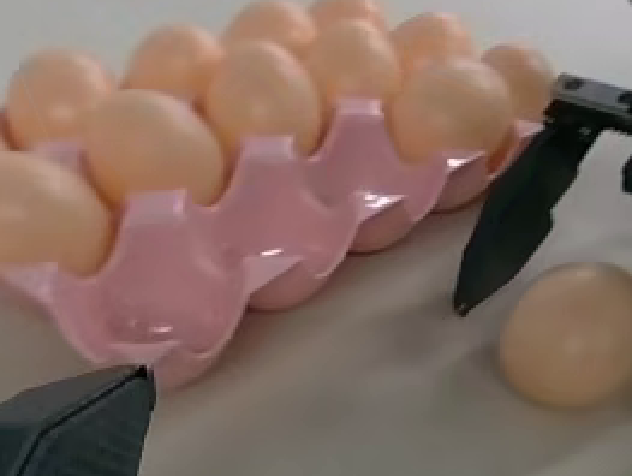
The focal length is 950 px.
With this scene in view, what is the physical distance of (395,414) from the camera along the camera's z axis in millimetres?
277

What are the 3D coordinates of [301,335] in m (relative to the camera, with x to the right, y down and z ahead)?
(-0.004, 0.032, 0.310)

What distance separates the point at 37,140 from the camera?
0.304m

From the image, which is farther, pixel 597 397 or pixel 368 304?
pixel 368 304

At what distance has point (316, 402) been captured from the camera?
0.282 metres

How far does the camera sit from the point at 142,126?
10.97 inches

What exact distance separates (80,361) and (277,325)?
63 mm

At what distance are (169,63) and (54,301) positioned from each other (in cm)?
11.9

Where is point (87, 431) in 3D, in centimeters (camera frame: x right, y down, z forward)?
(-2.0, 1.7, 8.4)

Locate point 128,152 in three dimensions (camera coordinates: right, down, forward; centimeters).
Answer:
(-5.2, -2.3, 27.6)

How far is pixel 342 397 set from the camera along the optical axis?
0.932ft

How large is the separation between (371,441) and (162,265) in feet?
0.248

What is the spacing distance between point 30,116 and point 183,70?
52 mm

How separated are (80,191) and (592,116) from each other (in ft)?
0.498

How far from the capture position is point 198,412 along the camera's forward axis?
11.01 inches

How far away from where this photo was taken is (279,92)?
0.306 metres

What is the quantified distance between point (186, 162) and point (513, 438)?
122 mm

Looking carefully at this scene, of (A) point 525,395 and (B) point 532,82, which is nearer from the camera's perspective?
(A) point 525,395

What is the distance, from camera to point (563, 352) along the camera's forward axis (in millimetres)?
259

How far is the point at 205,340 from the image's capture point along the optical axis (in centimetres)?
26.0
